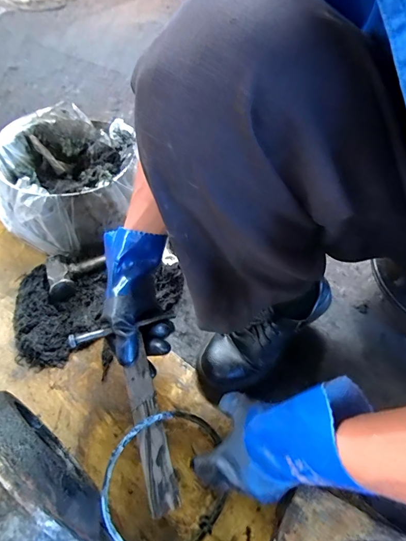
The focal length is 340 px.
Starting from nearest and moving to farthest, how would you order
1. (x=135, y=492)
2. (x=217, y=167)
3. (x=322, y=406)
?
1. (x=217, y=167)
2. (x=322, y=406)
3. (x=135, y=492)

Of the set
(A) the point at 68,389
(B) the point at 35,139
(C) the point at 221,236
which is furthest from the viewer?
(B) the point at 35,139

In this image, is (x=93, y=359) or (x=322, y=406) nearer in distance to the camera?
(x=322, y=406)

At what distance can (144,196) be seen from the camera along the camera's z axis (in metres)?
0.45

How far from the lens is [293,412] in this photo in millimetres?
335

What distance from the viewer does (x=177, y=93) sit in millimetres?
162

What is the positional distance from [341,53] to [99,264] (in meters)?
0.61

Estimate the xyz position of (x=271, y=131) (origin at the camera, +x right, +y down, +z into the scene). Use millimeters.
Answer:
(33, -69, 164)

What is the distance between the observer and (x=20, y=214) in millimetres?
658

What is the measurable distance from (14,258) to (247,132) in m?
0.76

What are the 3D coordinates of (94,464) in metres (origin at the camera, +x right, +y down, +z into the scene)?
(-0.162, 0.285, 0.504)

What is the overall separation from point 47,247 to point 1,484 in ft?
1.72

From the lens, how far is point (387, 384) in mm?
583

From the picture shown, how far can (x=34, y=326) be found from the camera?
61.0cm

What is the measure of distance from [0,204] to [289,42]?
2.340ft

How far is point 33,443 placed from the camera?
1.036 ft

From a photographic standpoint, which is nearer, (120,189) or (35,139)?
(120,189)

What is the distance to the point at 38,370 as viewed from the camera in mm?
587

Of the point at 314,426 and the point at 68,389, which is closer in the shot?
the point at 314,426

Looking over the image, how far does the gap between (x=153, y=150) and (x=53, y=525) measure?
31.3 cm

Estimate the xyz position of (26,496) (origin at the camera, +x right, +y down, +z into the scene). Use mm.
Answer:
(-148, 187, 282)

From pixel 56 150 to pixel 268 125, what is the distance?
0.79 metres

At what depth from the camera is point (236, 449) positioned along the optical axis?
0.38 metres
